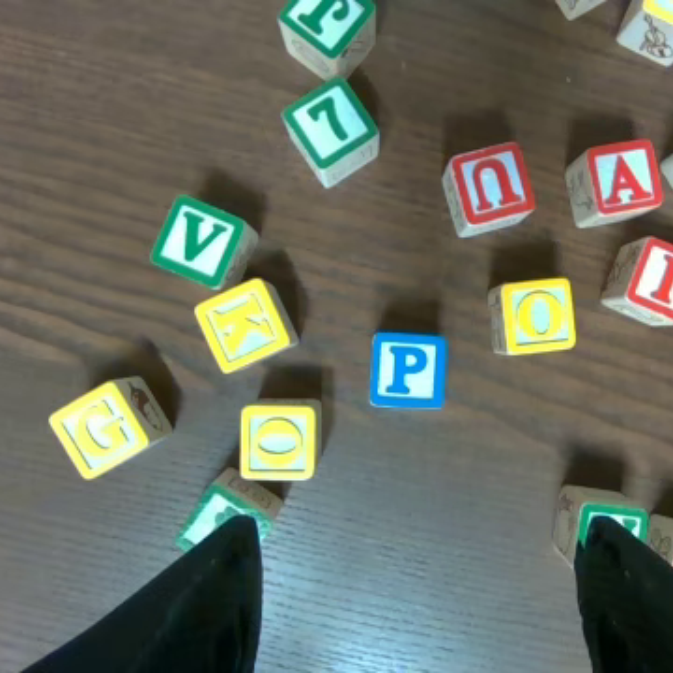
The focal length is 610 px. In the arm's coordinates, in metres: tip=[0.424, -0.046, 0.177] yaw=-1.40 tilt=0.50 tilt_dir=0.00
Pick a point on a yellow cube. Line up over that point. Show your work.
Yellow cube: pixel (109, 423)
Where the gripper would land: (375, 425)
Error right in the picture ≈ -0.107 m
Error up in the picture ≈ 0.004 m
Picture right, in the arm's axes = (cos(yaw), sin(yaw)) = (cos(-1.40), sin(-1.40)) = (0.170, -0.985)
Picture up, in the arm's axes = (-sin(yaw), cos(yaw)) = (0.985, 0.170)
Move = error right × picture right + error up × picture up = -0.107 × (0.170, -0.985) + 0.004 × (0.985, 0.170) = (-0.014, 0.106) m
New position = tip + move = (0.424, -0.046) + (-0.014, 0.106) = (0.410, 0.060) m
Length of the move = √((-0.014)² + 0.106²) = 0.107 m
Lined up to begin with (within 0.02 m)? 0.107 ≥ 0.02, so no
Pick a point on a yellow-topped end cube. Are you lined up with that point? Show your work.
Yellow-topped end cube: pixel (281, 423)
Where the gripper would land: (375, 425)
Error right in the picture ≈ -0.039 m
Error up in the picture ≈ 0.005 m
Picture right, in the arm's axes = (cos(yaw), sin(yaw)) = (cos(-1.40), sin(-1.40)) = (0.170, -0.985)
Picture up, in the arm's axes = (-sin(yaw), cos(yaw)) = (0.985, 0.170)
Move = error right × picture right + error up × picture up = -0.039 × (0.170, -0.985) + 0.005 × (0.985, 0.170) = (-0.002, 0.039) m
New position = tip + move = (0.424, -0.046) + (-0.002, 0.039) = (0.422, -0.007) m
Length of the move = √((-0.002)² + 0.039²) = 0.039 m
Lined up (within 0.02 m)? 0.039 ≥ 0.02, so no
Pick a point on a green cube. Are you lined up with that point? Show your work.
Green cube: pixel (206, 243)
Where the gripper would land: (375, 425)
Error right in the picture ≈ -0.069 m
Error up in the picture ≈ 0.076 m
Picture right, in the arm's axes = (cos(yaw), sin(yaw)) = (cos(-1.40), sin(-1.40)) = (0.170, -0.985)
Picture up, in the arm's axes = (-sin(yaw), cos(yaw)) = (0.985, 0.170)
Move = error right × picture right + error up × picture up = -0.069 × (0.170, -0.985) + 0.076 × (0.985, 0.170) = (0.063, 0.081) m
New position = tip + move = (0.424, -0.046) + (0.063, 0.081) = (0.487, 0.035) m
Length of the move = √(0.063² + 0.081²) = 0.103 m
Lined up (within 0.02 m)? 0.103 ≥ 0.02, so no
